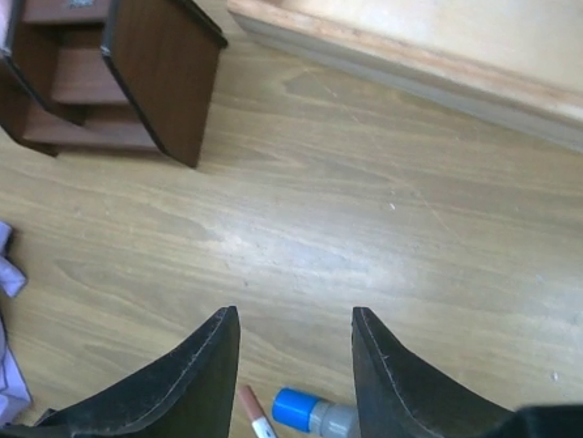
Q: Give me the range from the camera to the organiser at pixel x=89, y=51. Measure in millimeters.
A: Around 449 millimetres.
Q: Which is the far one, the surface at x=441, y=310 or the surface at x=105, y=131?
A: The surface at x=105, y=131 is more distant.
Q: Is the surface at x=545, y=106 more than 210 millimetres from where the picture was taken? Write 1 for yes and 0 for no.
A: 1
